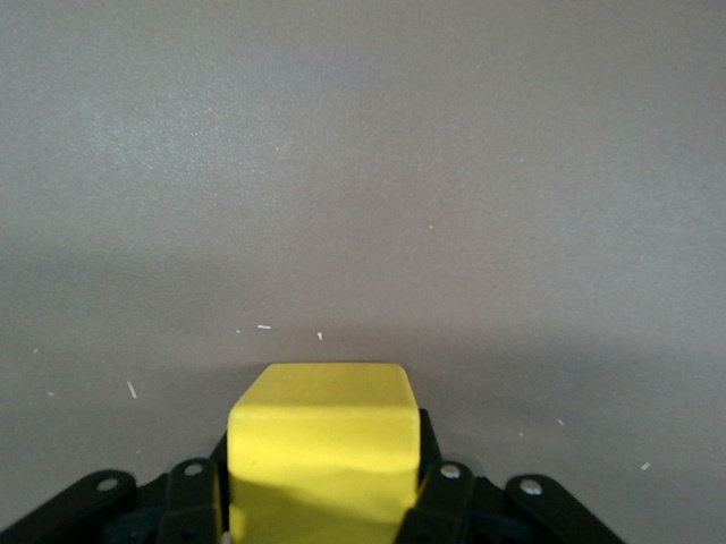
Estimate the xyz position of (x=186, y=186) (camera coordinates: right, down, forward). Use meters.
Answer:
(-0.064, -0.031, 0.157)

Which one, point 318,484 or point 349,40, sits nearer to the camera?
point 318,484

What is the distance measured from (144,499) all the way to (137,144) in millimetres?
116

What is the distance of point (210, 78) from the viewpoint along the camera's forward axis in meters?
0.155

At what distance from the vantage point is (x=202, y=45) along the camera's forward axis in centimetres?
15.4

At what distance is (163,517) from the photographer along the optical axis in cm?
9.2

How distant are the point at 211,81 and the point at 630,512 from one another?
0.727ft

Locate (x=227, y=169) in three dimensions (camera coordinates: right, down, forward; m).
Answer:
(-0.049, -0.037, 0.156)

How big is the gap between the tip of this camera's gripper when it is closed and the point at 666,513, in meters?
0.128

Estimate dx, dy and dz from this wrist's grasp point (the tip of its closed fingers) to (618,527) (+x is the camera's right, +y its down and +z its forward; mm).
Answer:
(106, 36, 1)

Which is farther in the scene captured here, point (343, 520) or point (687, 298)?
point (687, 298)

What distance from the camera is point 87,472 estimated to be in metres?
0.162

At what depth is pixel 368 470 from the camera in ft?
0.361

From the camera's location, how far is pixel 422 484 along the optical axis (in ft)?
0.366

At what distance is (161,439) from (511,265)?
14.3cm

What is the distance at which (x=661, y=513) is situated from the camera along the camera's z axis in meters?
0.164

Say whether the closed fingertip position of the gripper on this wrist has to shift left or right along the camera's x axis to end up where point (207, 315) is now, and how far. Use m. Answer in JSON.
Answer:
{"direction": "left", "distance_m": 0.047}

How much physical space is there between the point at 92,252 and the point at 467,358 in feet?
0.465

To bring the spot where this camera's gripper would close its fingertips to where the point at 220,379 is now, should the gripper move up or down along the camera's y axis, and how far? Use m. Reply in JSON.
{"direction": "up", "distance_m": 0.021}

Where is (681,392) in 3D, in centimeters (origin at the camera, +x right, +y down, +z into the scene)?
(11.7, 4.4, 16.2)

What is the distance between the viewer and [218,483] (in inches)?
4.48

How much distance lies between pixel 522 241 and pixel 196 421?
0.446ft

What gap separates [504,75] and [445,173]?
0.041 metres

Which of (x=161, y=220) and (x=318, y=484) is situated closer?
(x=318, y=484)

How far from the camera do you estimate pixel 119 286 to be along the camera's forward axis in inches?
6.24
